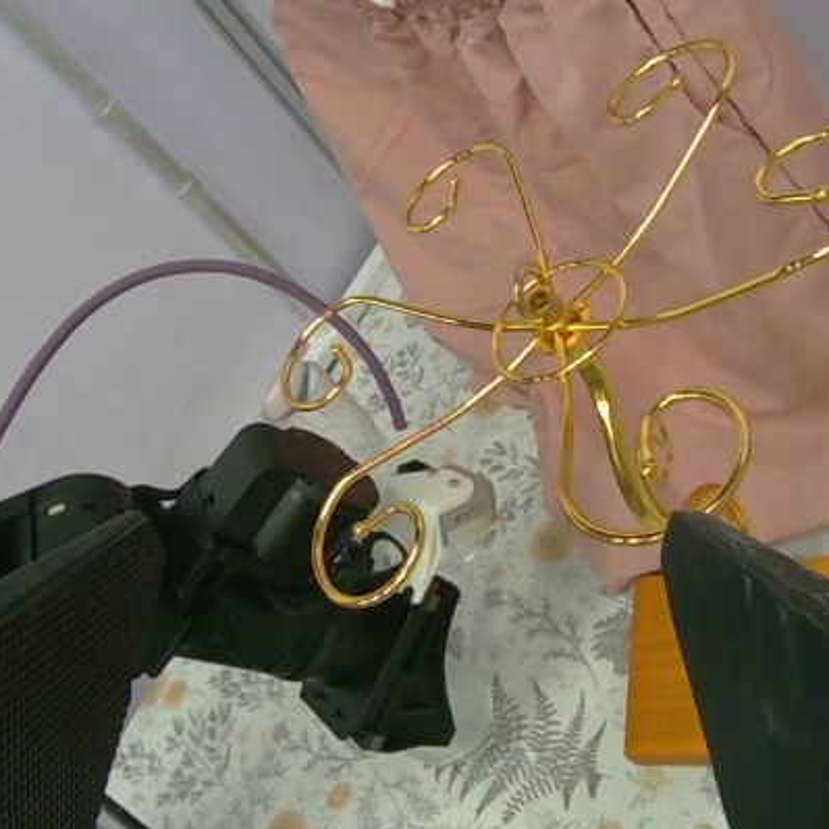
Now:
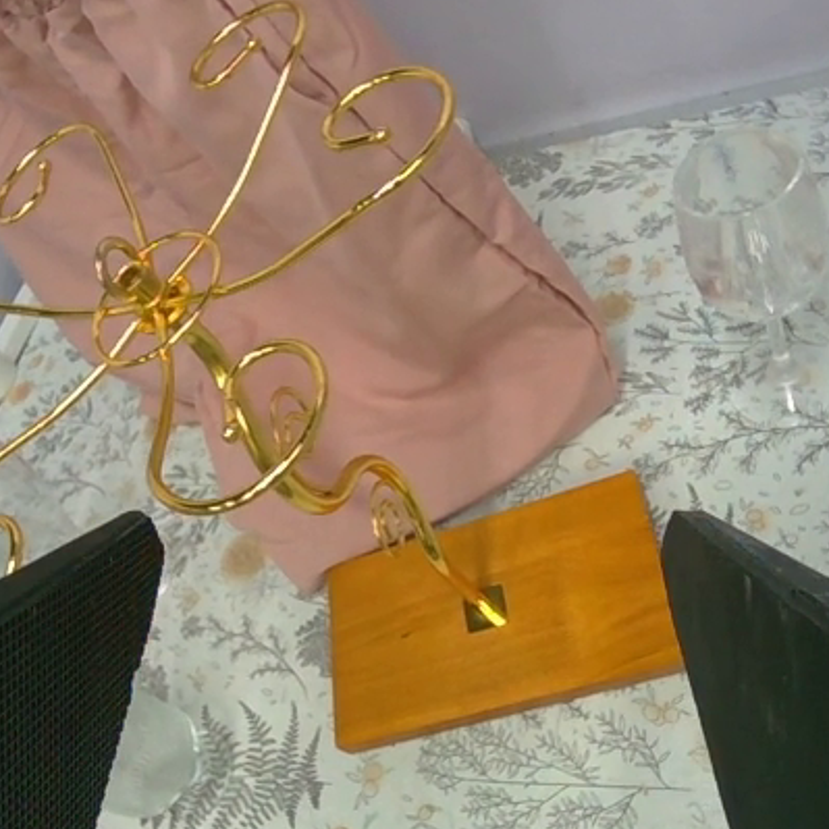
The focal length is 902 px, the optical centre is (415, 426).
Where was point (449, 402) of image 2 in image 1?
[790, 428]
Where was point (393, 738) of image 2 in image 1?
[680, 760]
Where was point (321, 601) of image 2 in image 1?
[623, 601]
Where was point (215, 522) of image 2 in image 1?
[527, 503]
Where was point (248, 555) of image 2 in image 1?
[555, 541]
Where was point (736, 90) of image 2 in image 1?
out of view
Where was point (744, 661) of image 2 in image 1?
on the gripper
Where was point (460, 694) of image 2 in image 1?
hidden
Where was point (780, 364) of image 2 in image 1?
out of view
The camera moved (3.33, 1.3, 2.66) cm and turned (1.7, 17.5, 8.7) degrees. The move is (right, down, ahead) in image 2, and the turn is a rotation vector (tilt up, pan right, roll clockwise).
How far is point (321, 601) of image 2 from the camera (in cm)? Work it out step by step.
Match in image 1: (623, 601)
Lens distortion: small
Corrected for the turn = (623, 601) rotated by (-1.7, -17.5, -8.7) degrees = (371, 612)
Parallax in x = 371 − 321 = 50 px
Pixels from centre = 371 − 415 = -44 px
Depth = (focal length × move right − pixels from centre × move ahead) ÷ parallax = (902 × 3.33 − (-44) × 2.66) ÷ 50 = (3003.66 − (-117.04)) ÷ 50 = 3120.7 ÷ 50 = 62.4 cm
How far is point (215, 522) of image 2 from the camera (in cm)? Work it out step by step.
Match in image 1: (527, 503)
Lens distortion: small
Corrected for the turn = (527, 503) rotated by (-1.7, -17.5, -8.7) degrees = (263, 534)
Parallax in x = 263 − 215 = 48 px
Pixels from centre = 263 − 415 = -152 px
Depth = (focal length × move right − pixels from centre × move ahead) ÷ parallax = (902 × 3.33 − (-152) × 2.66) ÷ 48 = (3003.66 − (-404.32)) ÷ 48 = 3407.98 ÷ 48 = 71.0 cm
